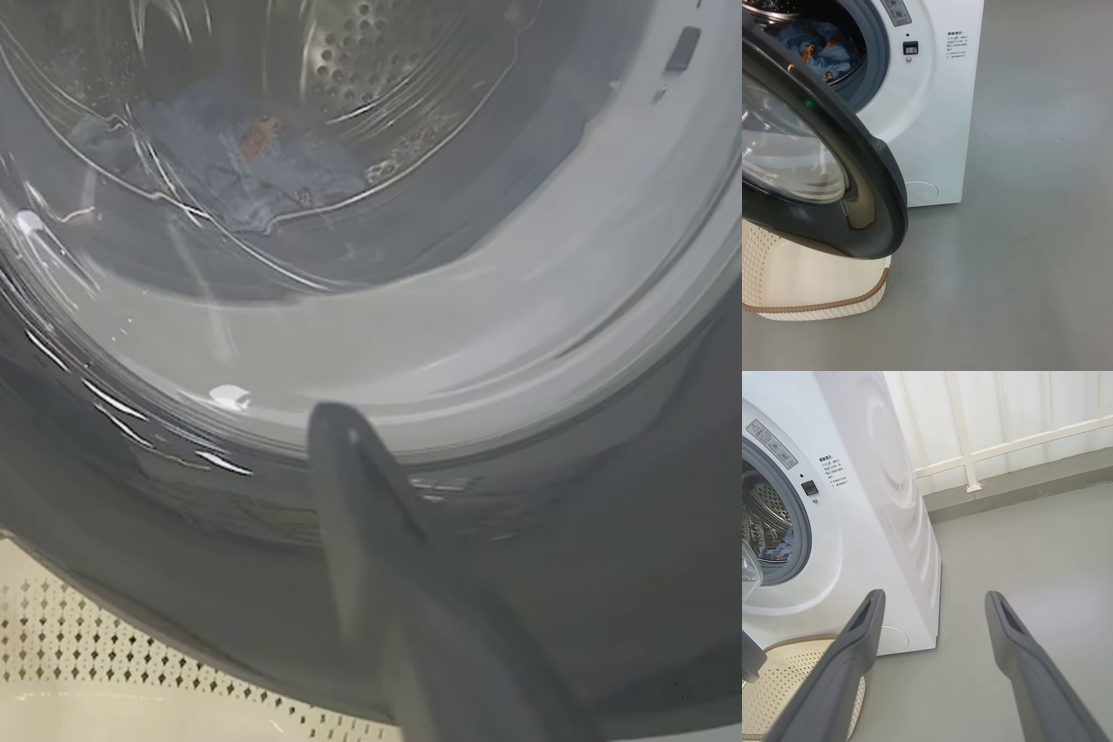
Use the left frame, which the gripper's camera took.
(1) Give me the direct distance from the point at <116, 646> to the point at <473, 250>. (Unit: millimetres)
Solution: 327 mm
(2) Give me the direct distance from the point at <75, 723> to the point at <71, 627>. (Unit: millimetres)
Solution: 64 mm
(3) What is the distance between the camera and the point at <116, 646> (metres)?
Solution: 0.530 m
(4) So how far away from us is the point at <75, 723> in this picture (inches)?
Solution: 20.6 in
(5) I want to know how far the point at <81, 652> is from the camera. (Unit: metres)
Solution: 0.525 m
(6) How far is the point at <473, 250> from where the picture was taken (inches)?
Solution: 17.4 in
